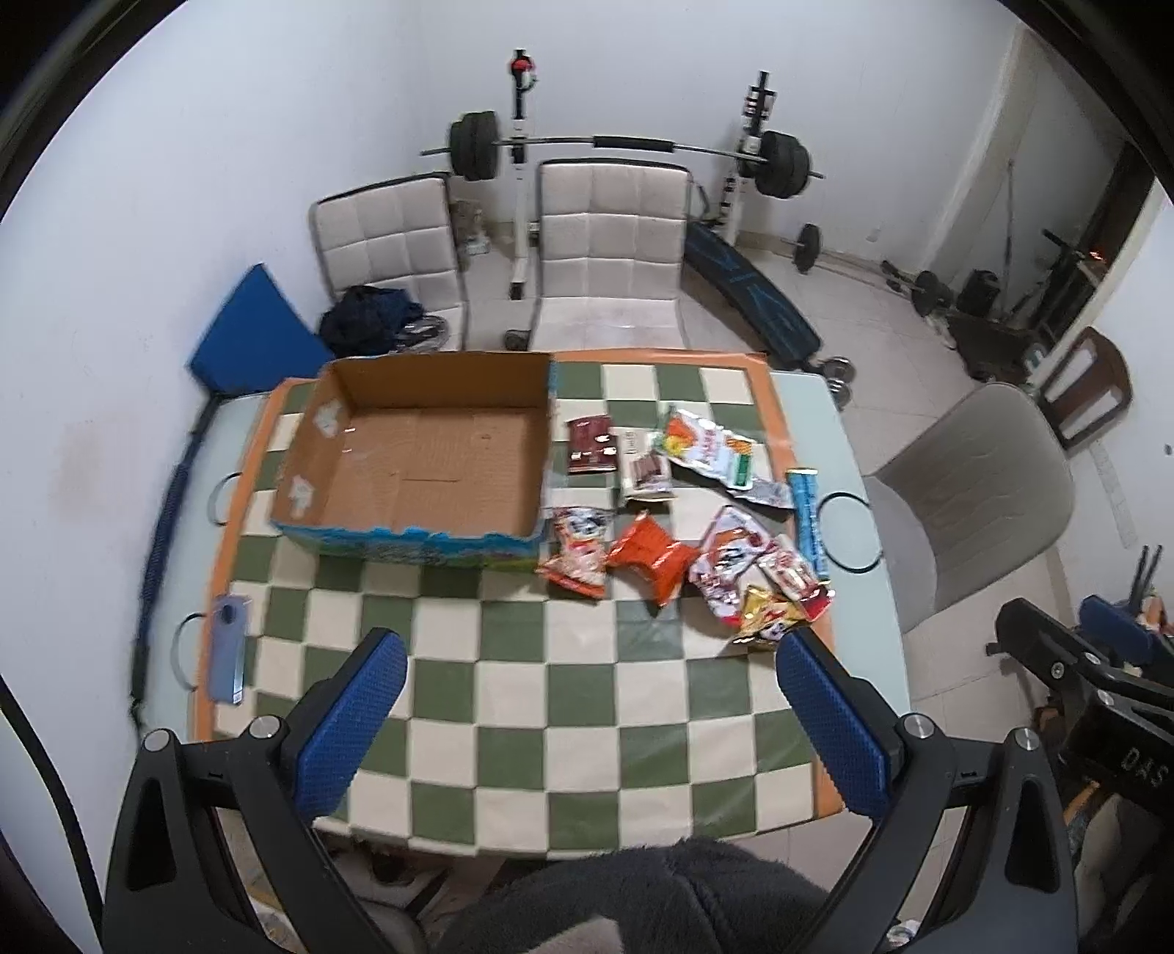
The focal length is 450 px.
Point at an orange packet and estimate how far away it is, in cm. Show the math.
Location: (654, 551)
Endpoints: (620, 538), (682, 580)
Apparent span = sqrt((682 - 620)^2 + (580 - 538)^2) = 75 px
Physical span: about 8.4 cm
Depth = focal length * physical span / apparent span = 450 * 8.4 / 75 = 50.4 cm
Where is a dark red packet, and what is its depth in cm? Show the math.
Location: (591, 443)
Endpoints: (568, 445), (615, 443)
Apparent span = sqrt((615 - 568)^2 + (445 - 443)^2) = 47 px
Physical span: about 5.8 cm
Depth = focal length * physical span / apparent span = 450 * 5.8 / 47 = 55.5 cm
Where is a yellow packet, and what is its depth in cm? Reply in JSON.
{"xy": [771, 613], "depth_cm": 45.4}
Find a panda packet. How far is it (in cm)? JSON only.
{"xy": [580, 551], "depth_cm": 49.5}
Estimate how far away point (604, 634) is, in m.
0.454
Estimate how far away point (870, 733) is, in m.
0.068
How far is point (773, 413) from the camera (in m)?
0.598
